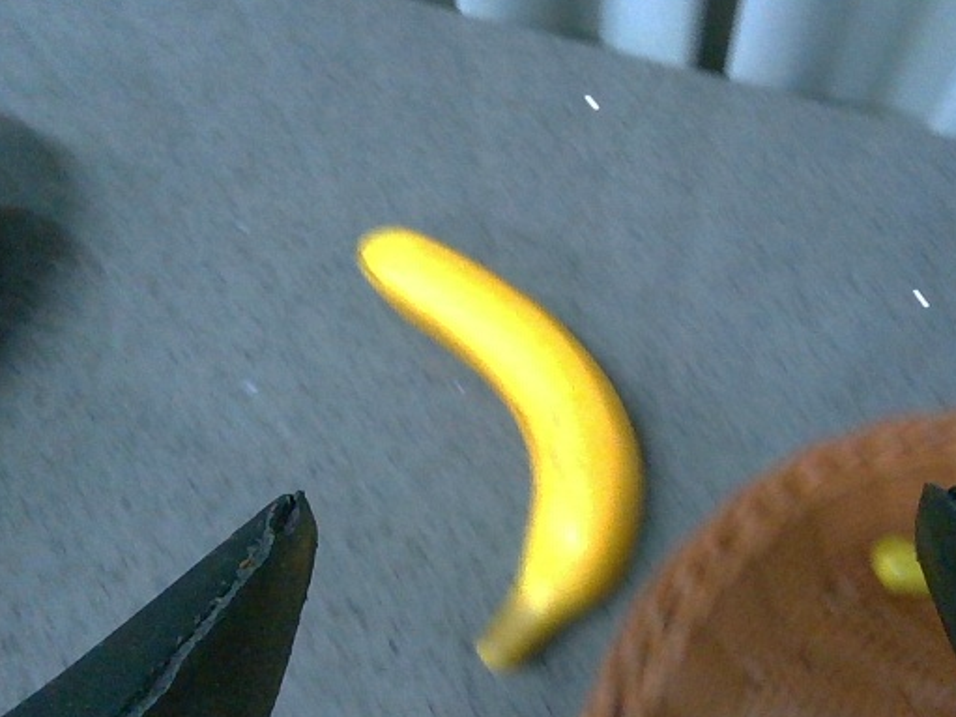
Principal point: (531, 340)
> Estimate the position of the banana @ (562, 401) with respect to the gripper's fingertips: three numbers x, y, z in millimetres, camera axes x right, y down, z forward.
(3, -1, 163)
